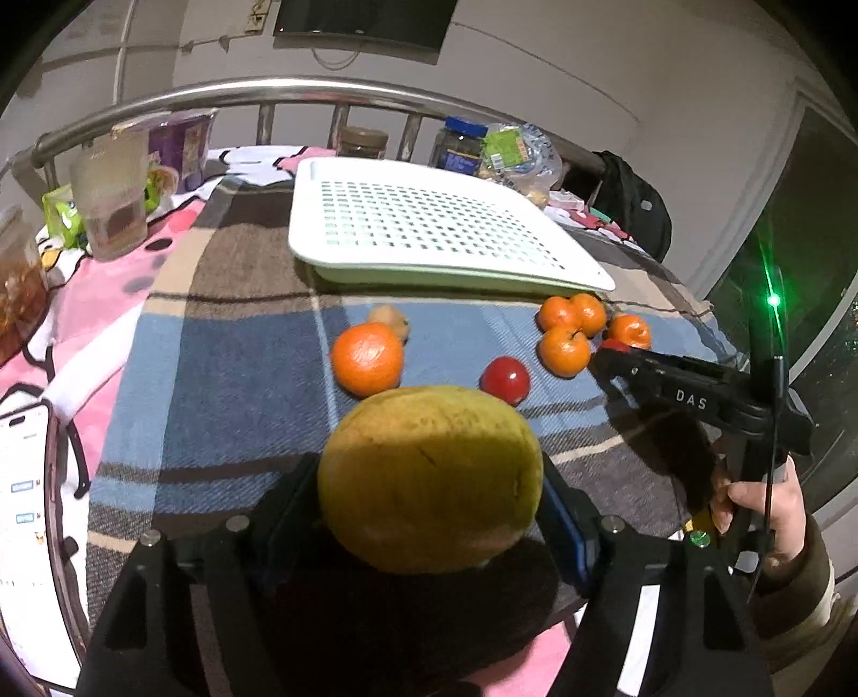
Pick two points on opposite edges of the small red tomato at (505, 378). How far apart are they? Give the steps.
Actual size ≈ 2.8 cm
Endpoints: (485, 368), (528, 390)
Size in pixels = √((528 - 485)² + (390 - 368)²) = 48 px
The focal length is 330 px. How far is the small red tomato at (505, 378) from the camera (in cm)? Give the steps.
Depth = focal length × actual size / size in pixels = 330 × 2.8 / 48 = 19.2 cm
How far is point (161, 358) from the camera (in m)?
0.144
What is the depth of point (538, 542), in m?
0.143
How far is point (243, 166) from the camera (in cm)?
36.9
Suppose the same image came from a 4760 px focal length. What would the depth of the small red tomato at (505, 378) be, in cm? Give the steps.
Depth = focal length × actual size / size in pixels = 4760 × 2.8 / 48 = 277.7 cm
